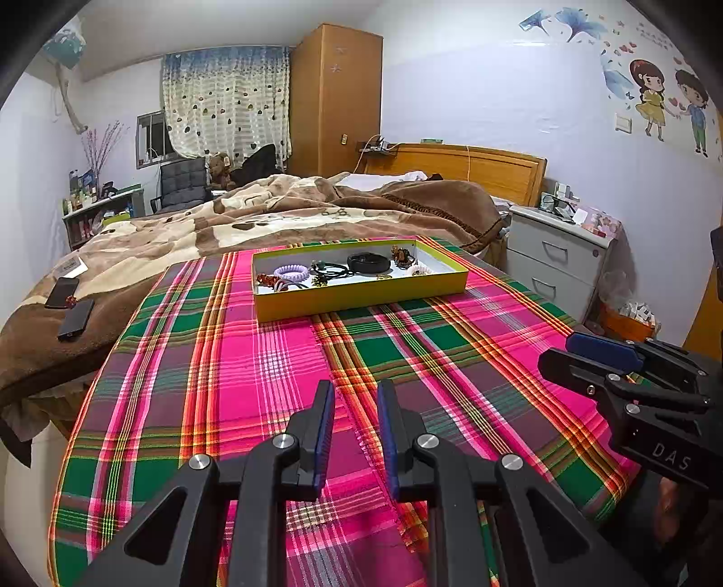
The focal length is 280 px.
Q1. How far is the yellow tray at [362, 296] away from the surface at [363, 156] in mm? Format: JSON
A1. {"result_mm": 2115}

